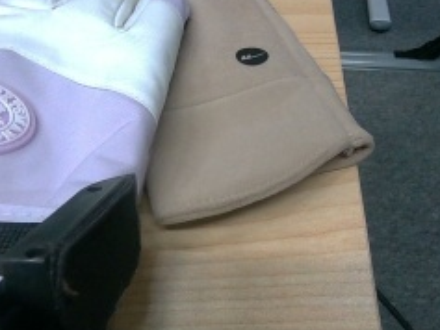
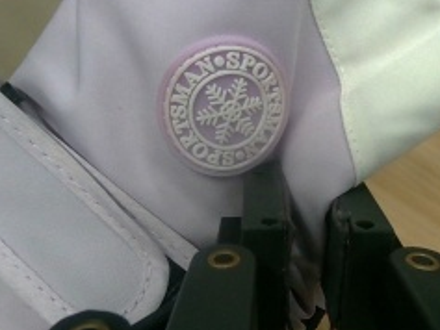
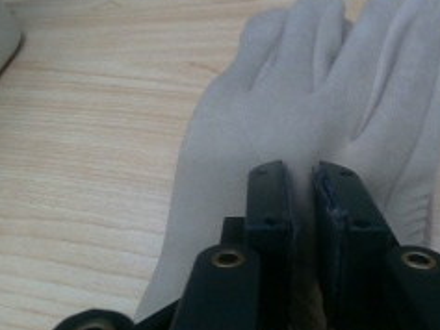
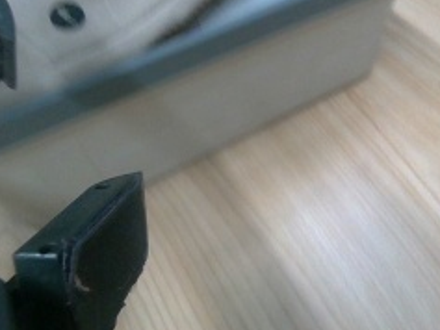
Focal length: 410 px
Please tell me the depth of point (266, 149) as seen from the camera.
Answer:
24.3 centimetres
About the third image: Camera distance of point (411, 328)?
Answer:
5.5 centimetres
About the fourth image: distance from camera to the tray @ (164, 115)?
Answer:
19.6 centimetres
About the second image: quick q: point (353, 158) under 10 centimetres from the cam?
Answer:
yes
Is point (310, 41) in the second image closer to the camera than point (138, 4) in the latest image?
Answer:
yes
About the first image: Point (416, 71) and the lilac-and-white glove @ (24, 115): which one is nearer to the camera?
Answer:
the lilac-and-white glove @ (24, 115)
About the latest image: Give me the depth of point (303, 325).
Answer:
18.2 centimetres
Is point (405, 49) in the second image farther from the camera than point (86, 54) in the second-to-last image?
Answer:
no
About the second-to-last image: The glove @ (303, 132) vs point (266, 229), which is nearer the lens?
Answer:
point (266, 229)
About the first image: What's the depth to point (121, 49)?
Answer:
16.0 centimetres
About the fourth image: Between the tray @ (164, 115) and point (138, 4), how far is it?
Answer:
5.5 centimetres
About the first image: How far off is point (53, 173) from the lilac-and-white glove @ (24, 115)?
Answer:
2.4 centimetres
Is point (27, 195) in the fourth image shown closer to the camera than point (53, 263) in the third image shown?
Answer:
no
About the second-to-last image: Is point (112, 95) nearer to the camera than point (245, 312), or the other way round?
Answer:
point (245, 312)
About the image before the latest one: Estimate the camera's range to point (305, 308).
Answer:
8.2 centimetres
